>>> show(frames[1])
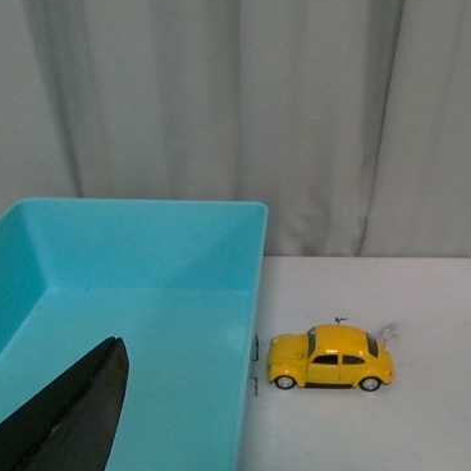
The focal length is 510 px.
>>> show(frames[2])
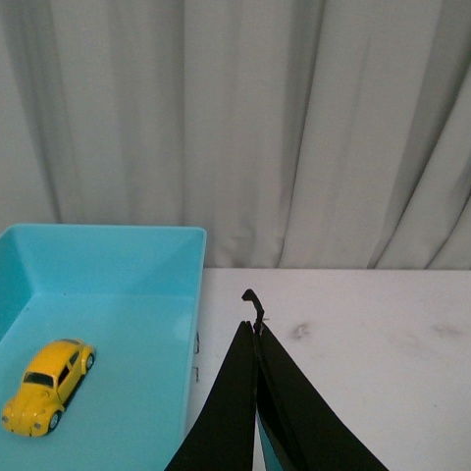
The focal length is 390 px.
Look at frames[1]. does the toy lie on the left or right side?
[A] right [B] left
A
